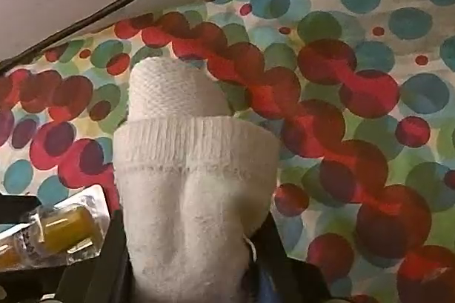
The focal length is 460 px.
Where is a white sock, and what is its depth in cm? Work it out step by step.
Position in the image: (196, 172)
Endpoints: (116, 179), (265, 217)
Size in pixels = √((265 - 116)² + (217 - 179)²) = 154 px
Actual size ≈ 3.6 cm
Depth = focal length · actual size / size in pixels = 460 · 3.6 / 154 = 10.8 cm
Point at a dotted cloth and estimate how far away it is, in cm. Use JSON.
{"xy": [439, 101], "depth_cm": 19.0}
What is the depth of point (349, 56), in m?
0.223
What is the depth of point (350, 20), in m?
0.235
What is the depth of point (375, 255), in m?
0.165
